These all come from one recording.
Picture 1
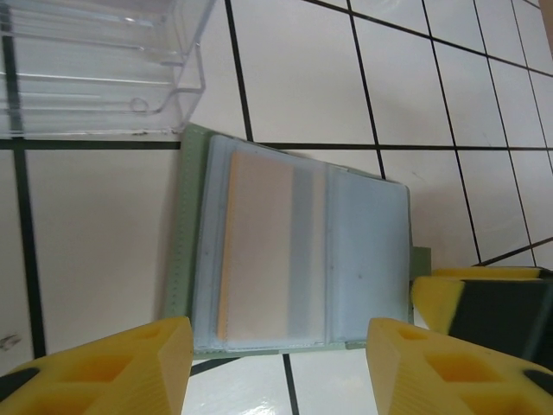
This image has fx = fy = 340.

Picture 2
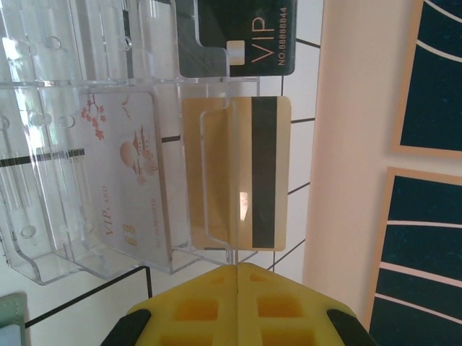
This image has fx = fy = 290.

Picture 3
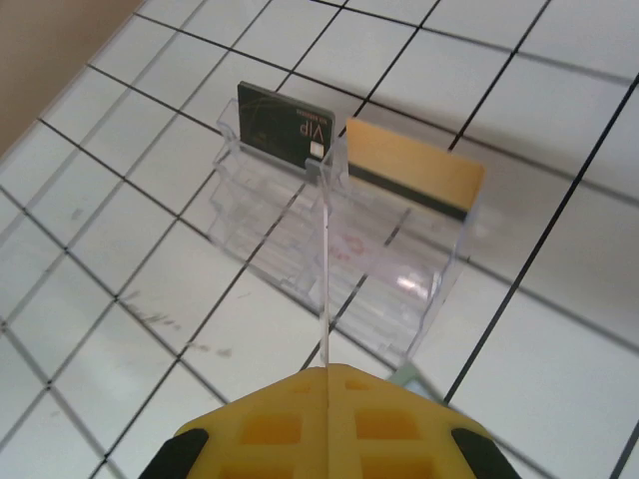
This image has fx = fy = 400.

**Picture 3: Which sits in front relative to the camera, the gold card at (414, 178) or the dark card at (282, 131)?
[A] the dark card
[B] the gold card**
B

